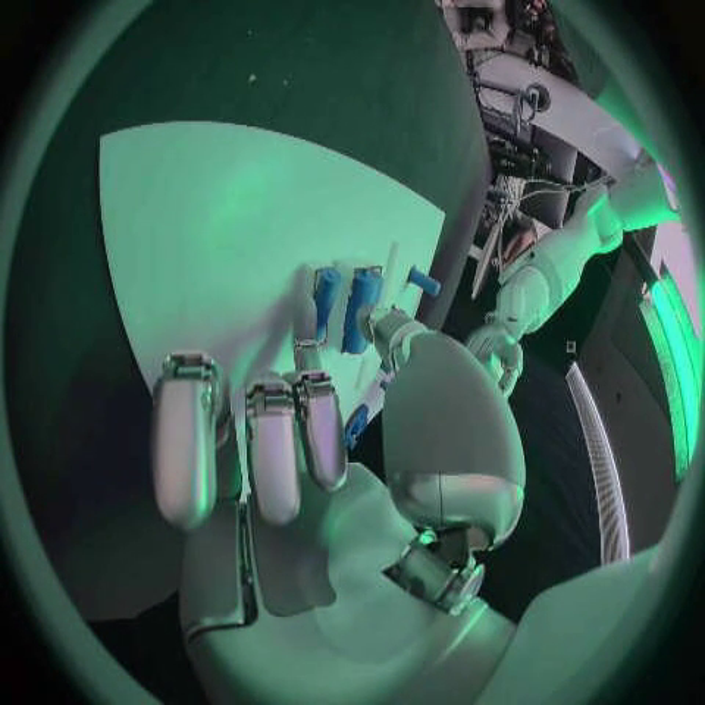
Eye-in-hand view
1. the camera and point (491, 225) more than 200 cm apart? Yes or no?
no
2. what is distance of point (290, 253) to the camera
11.9 cm
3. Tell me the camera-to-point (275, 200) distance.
9.6 cm
